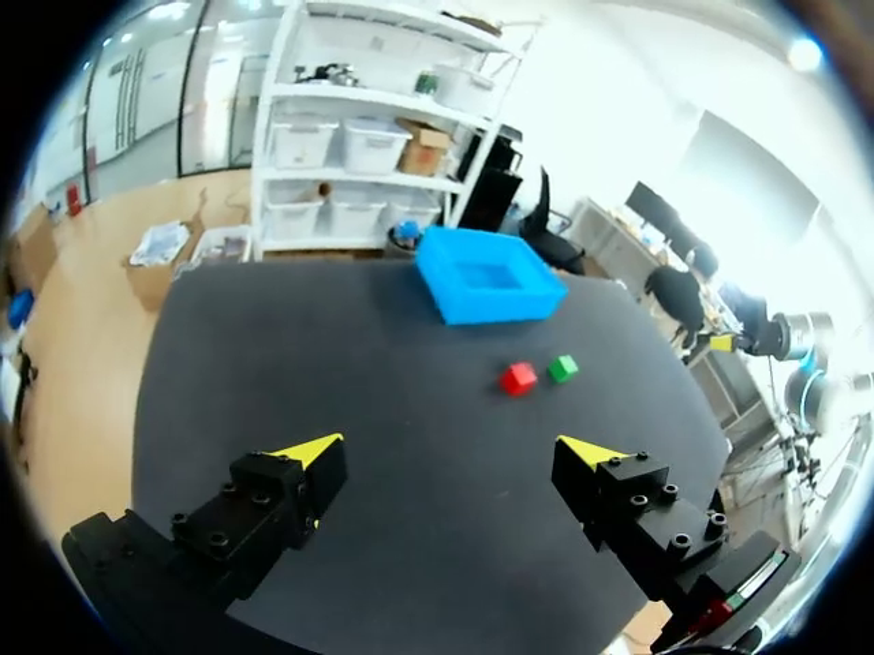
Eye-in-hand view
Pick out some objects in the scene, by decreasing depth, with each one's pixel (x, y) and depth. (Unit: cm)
- black monitor: [643, 201], 229.2 cm
- black office chair: [559, 253], 157.6 cm
- clear plastic storage box: [418, 206], 156.9 cm
- white metal shelf: [317, 242], 137.6 cm
- clear plastic storage box: [355, 209], 133.9 cm
- cardboard box: [422, 154], 123.2 cm
- clear plastic storage box: [292, 208], 116.6 cm
- white metal shelf: [331, 173], 110.6 cm
- clear plastic storage box: [372, 146], 106.5 cm
- clear plastic storage box: [301, 141], 92.0 cm
- blue plastic bin: [471, 276], 52.7 cm
- green cube: [564, 367], 40.8 cm
- red cube: [519, 378], 36.0 cm

